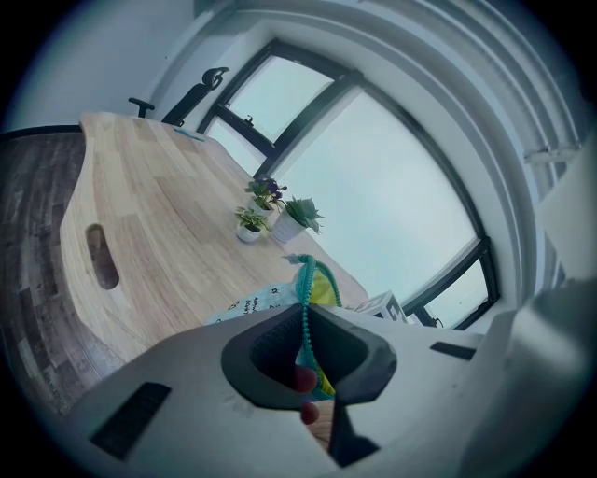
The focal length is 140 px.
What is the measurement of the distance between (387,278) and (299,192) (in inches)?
39.13

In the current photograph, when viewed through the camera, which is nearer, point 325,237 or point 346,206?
point 346,206

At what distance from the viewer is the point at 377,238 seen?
0.983 metres

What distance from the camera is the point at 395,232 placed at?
93.7 cm

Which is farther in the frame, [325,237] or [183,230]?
[325,237]

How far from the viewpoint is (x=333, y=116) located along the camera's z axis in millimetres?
831

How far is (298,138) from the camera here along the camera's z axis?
0.879m

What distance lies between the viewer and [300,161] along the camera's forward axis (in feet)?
3.240

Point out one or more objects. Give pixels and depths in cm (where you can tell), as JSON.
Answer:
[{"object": "zipper", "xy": [306, 338], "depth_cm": 9.1}, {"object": "pencil pouch", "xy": [317, 286]}]

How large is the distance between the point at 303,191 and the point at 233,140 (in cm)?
79.8

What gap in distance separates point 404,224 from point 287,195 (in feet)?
3.002

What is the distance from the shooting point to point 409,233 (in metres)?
0.906

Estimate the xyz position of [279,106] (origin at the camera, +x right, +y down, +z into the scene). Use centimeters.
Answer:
(-17.9, -104.1, 87.9)

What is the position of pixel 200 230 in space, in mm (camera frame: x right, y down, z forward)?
(-219, -15, 265)

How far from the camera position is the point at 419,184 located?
2.635 feet

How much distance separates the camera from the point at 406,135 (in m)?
0.739

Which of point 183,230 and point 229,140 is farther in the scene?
point 229,140

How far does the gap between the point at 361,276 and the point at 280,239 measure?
896 millimetres
